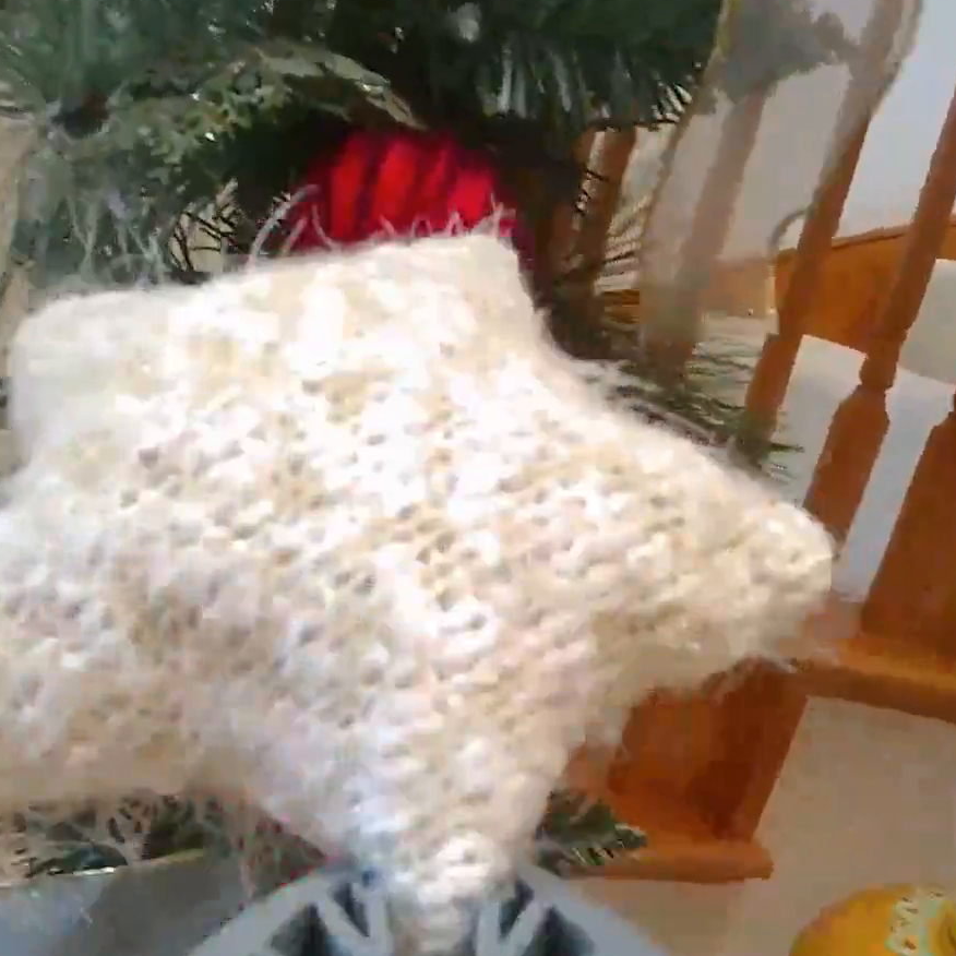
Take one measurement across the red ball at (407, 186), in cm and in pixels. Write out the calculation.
True size ≈ 5.7 cm
Opposite edges: (297, 190), (497, 183)
Size in pixels = √((497 − 297)² + (190 − 183)²) = 200 px
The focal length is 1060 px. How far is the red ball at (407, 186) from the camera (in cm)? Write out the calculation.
Depth = focal length × true size ÷ size in pixels = 1060 × 5.7 ÷ 200 = 30.2 cm
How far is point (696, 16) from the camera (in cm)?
27.4
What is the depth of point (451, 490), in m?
0.118
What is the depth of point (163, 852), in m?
0.395
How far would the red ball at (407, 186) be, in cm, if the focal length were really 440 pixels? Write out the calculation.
Depth = focal length × true size ÷ size in pixels = 440 × 5.7 ÷ 200 = 12.5 cm
